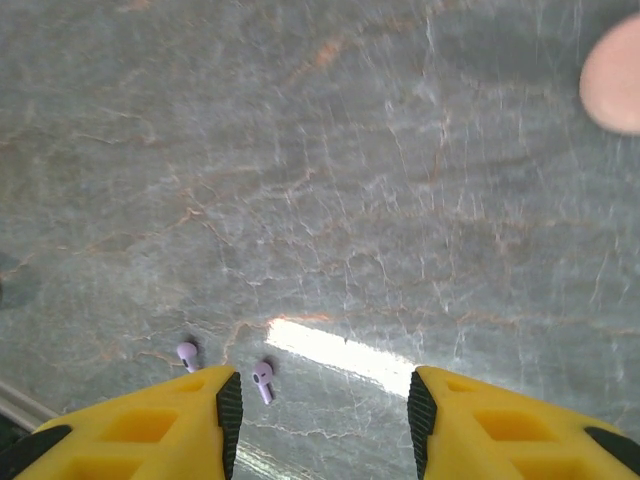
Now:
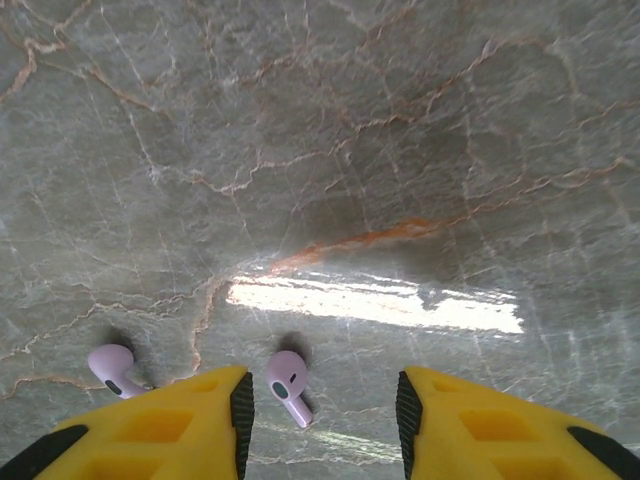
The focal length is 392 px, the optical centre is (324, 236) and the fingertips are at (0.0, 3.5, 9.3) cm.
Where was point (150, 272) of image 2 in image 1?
[213, 312]
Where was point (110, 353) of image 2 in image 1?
[187, 347]
